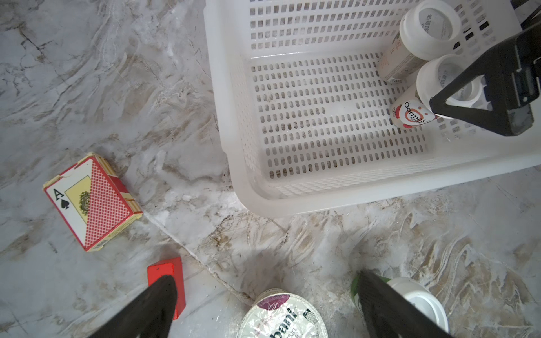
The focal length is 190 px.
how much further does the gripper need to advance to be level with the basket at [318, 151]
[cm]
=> About 19.5 centimetres
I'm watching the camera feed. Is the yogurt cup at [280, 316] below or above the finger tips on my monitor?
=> Below
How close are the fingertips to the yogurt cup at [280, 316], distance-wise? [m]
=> About 0.126 metres
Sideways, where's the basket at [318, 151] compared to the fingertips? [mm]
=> 73 millimetres right
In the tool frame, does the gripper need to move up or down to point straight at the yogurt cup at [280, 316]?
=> Down
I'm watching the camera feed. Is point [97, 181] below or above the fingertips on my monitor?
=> Above
